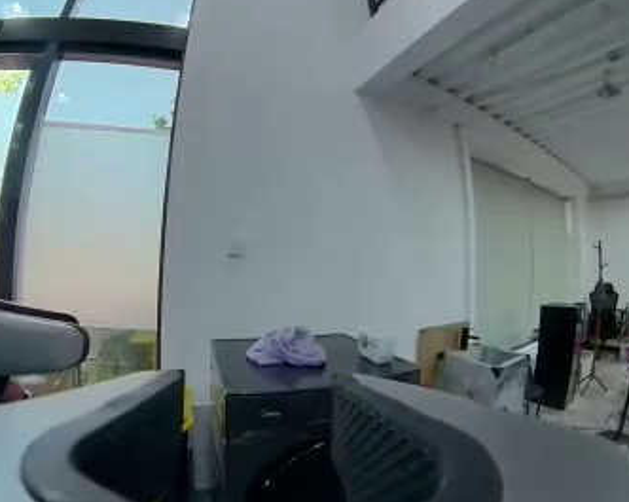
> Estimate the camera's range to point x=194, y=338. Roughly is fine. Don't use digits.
four feet
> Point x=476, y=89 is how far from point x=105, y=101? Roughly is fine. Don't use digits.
ten feet
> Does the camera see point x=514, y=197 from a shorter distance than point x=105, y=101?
no
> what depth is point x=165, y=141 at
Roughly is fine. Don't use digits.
five feet
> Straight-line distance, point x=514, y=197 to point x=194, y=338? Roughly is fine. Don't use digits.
thirteen feet
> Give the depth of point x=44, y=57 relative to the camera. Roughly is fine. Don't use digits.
four feet
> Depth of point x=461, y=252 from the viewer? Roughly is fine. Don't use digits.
eight feet
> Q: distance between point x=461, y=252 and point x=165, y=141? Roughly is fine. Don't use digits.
eight feet
